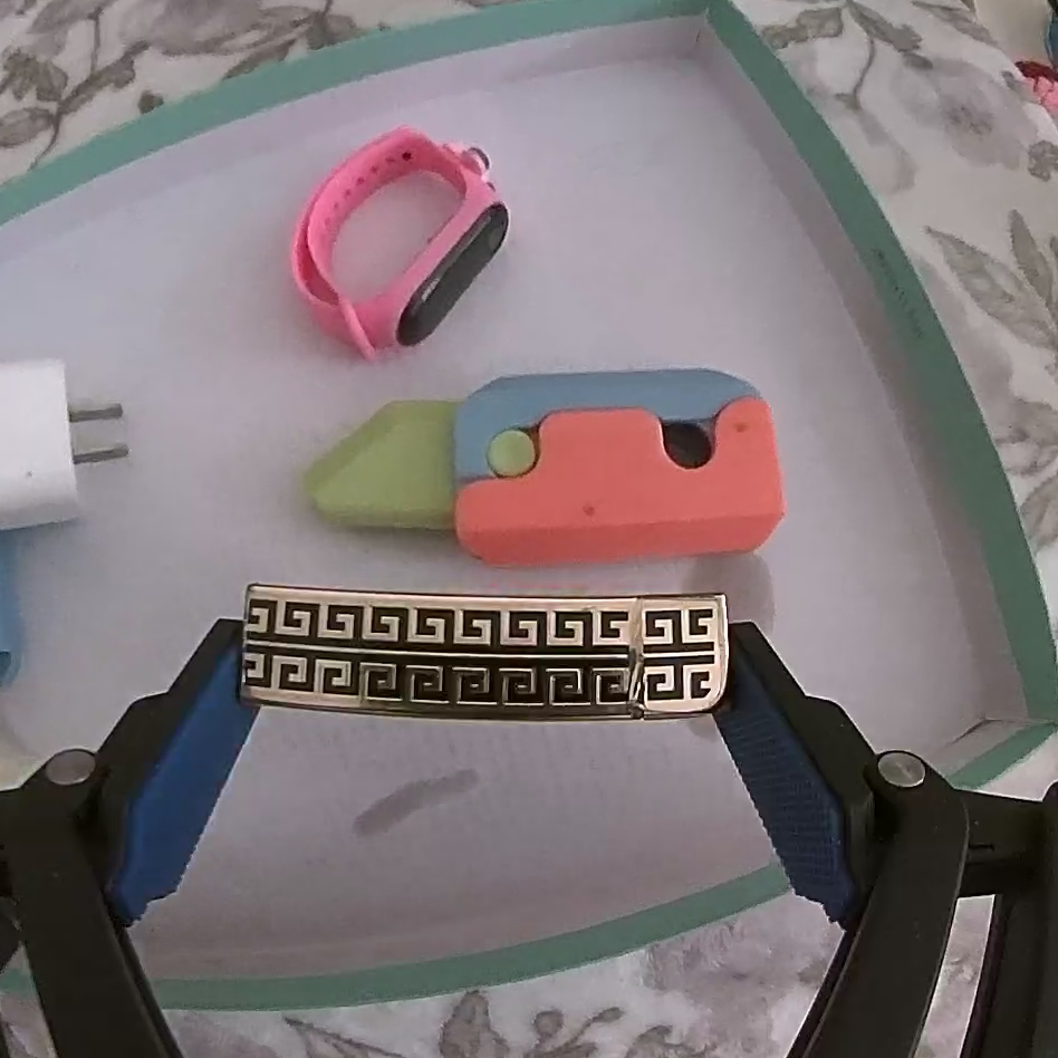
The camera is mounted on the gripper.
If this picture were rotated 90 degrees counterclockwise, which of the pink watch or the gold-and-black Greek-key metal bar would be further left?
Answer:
the pink watch
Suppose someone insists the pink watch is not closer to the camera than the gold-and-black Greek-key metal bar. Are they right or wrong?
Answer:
right
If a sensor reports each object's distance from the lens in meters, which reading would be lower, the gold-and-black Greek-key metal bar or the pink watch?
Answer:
the gold-and-black Greek-key metal bar
